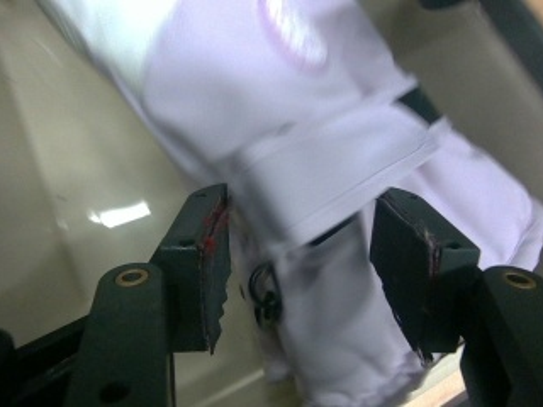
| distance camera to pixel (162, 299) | 6.0 cm |
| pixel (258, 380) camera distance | 15.2 cm |
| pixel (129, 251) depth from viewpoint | 16.2 cm |
